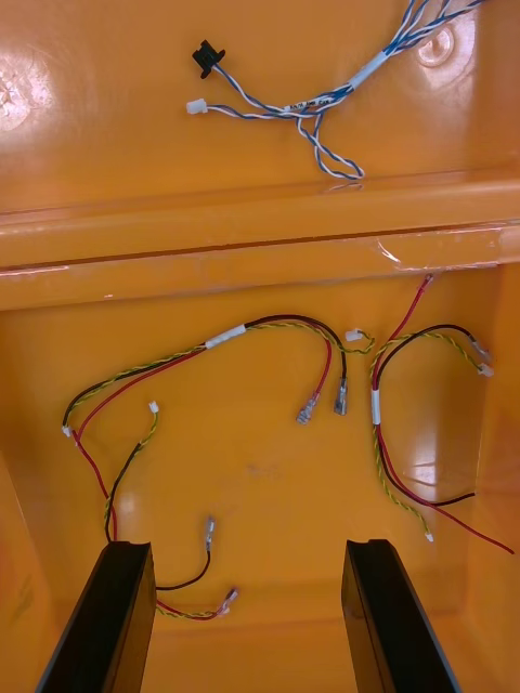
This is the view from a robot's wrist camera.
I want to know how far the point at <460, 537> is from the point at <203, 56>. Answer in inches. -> approx. 12.9 in
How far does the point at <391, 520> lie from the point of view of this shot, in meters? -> approx. 0.286 m
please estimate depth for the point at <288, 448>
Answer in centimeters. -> approx. 26.5 cm
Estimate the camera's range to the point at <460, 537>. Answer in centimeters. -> approx. 29.2 cm
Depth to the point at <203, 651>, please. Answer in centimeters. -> approx. 31.0 cm
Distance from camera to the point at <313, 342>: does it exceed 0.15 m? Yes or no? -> yes
